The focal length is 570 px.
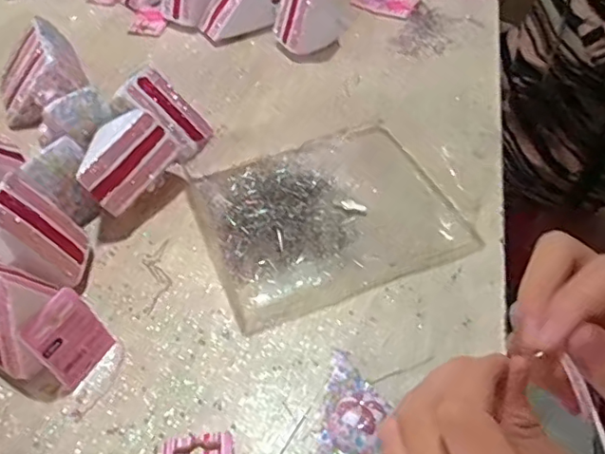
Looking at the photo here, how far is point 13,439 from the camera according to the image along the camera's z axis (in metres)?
0.366

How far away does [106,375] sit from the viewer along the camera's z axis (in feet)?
1.287

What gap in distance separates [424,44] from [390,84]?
94 millimetres

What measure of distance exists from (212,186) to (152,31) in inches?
11.77

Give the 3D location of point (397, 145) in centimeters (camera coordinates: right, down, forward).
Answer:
(9.1, -7.8, 54.3)

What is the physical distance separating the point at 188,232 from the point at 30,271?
126mm

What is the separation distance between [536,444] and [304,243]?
0.262 metres

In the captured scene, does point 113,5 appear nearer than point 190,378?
No

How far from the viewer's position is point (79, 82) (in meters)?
0.576

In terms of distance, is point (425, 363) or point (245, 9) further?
point (245, 9)

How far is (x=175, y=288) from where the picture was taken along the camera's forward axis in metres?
0.442

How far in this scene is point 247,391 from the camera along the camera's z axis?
0.384 metres

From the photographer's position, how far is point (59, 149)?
46.3 cm

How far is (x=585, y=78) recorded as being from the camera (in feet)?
2.572

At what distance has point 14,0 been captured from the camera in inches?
30.24

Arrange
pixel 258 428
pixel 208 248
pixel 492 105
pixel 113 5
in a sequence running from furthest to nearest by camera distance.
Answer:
pixel 113 5, pixel 492 105, pixel 208 248, pixel 258 428

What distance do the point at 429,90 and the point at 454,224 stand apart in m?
0.194

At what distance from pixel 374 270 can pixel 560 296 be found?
0.720ft

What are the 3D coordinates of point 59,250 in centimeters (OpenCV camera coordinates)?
(-18.2, 1.7, 42.4)

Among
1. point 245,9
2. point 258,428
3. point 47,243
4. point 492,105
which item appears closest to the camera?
point 258,428

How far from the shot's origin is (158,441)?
0.360m

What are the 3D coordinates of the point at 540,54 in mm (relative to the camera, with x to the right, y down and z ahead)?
(361, -261, 857)

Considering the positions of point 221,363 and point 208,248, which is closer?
point 221,363
